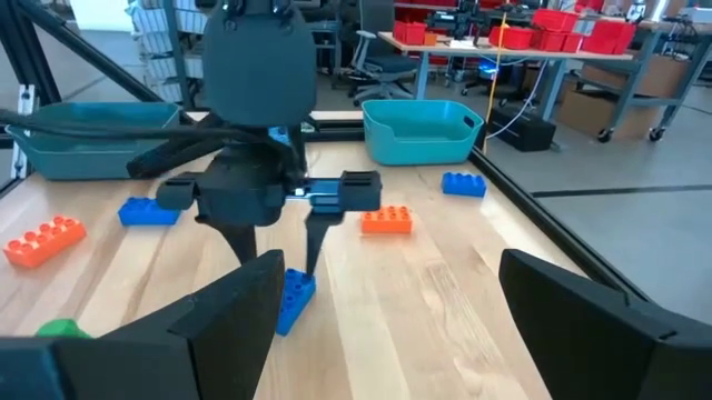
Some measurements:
From the wrist cam's viewpoint, getting the tool on the green block means going down.
The distance between the lens and the green block is 26.8 cm.
Measured along the approach axis, the fingertips are short of the orange brick seen at [386, 221] by 31.3 cm.
